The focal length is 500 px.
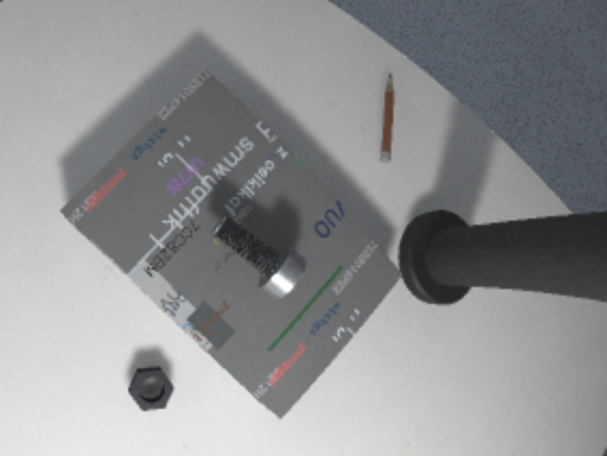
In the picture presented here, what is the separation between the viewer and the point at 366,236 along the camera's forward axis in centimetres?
42.8

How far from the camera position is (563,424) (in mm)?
564

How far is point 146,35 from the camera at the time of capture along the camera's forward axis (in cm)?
41.1

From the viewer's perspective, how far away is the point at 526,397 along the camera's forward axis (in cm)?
53.8

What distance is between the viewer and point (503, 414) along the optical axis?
0.522 meters

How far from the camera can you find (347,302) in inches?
16.37

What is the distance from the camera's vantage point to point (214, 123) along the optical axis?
388 millimetres

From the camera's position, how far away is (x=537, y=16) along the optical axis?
1.967 metres
